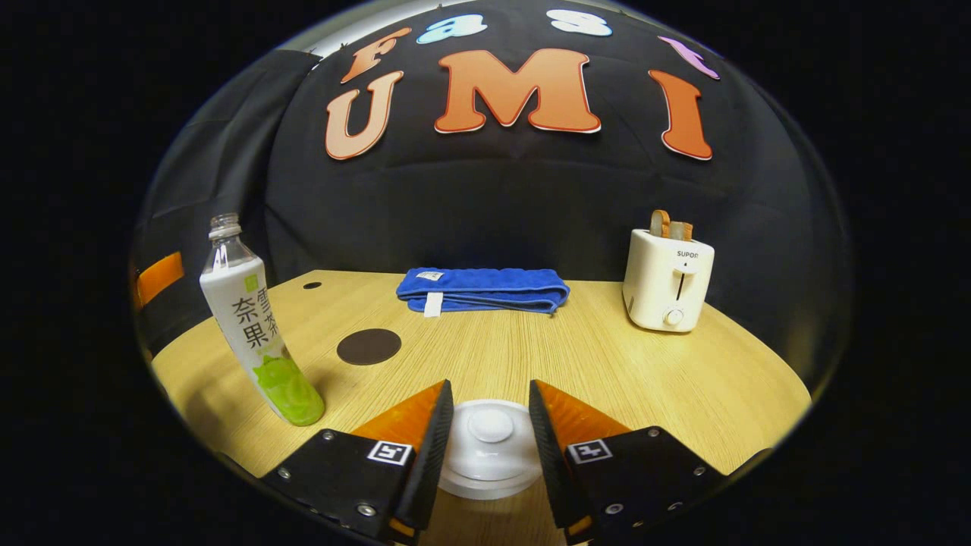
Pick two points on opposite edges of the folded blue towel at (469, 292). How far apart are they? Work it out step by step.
True size ≈ 34.6 cm
Edges: (397, 292), (568, 293)
Size in the image = √((568 − 397)² + (293 − 292)²) = 171 px
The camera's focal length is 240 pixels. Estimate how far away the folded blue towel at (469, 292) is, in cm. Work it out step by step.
Distance from the camera = focal length × true size / size in the image = 240 × 34.6 / 171 = 48.6 cm
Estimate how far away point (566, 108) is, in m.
0.387
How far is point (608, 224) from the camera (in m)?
0.494
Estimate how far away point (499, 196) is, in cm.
51.9
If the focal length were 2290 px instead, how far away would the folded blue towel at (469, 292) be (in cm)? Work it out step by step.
Distance from the camera = focal length × true size / size in the image = 2290 × 34.6 / 171 = 463.4 cm
